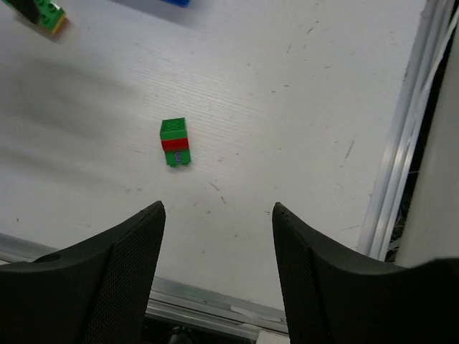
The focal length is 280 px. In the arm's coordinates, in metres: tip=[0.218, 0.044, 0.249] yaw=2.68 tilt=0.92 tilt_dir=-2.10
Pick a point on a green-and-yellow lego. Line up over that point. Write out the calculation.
Green-and-yellow lego: at (46, 14)
Spot straight below the gripper: (207, 193)
Gap right in the image ≈ -0.204 m
Gap up in the image ≈ 0.221 m
Image right, in the arm's axes = (cos(yaw), sin(yaw)) = (cos(2.68), sin(2.68)) = (-0.895, 0.445)
Image up, in the arm's axes = (-sin(yaw), cos(yaw)) = (-0.445, -0.895)
Move = gap right × image right + gap up × image up = -0.204 × (-0.895, 0.445) + 0.221 × (-0.445, -0.895) = (0.084, -0.289) m
Goal = tip + move = (0.218, 0.044) + (0.084, -0.289) = (0.302, -0.245) m
Length of the move = √(0.084² + (-0.289)²) = 0.301 m
Lined up before the move (within 0.02 m)? 0.301 ≥ 0.02, so no
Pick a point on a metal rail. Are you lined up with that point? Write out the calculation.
Metal rail: at (391, 179)
Spot straight below the gripper: (207, 193)
Gap right in the image ≈ 0.285 m
Gap up in the image ≈ 0.024 m
Image right, in the arm's axes = (cos(yaw), sin(yaw)) = (cos(2.68), sin(2.68)) = (-0.895, 0.445)
Image up, in the arm's axes = (-sin(yaw), cos(yaw)) = (-0.445, -0.895)
Move = gap right × image right + gap up × image up = 0.285 × (-0.895, 0.445) + 0.024 × (-0.445, -0.895) = (-0.266, 0.105) m
Goal = tip + move = (0.218, 0.044) + (-0.266, 0.105) = (-0.048, 0.149) m
Length of the move = √((-0.266)² + 0.105²) = 0.286 m
Lined up (within 0.02 m)? 0.286 ≥ 0.02, so no
